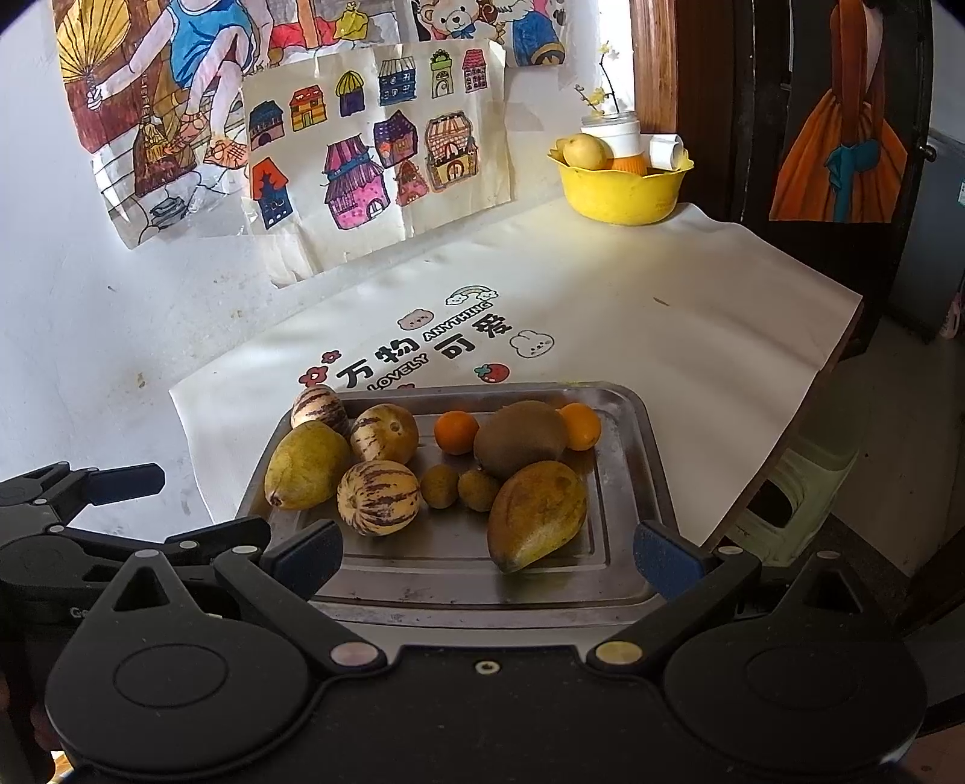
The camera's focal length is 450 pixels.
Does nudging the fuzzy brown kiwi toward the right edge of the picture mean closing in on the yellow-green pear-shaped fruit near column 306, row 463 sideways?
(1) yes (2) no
(2) no
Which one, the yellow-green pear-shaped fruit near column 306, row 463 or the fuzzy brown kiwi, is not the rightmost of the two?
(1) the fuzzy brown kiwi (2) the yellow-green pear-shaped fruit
(2) the yellow-green pear-shaped fruit
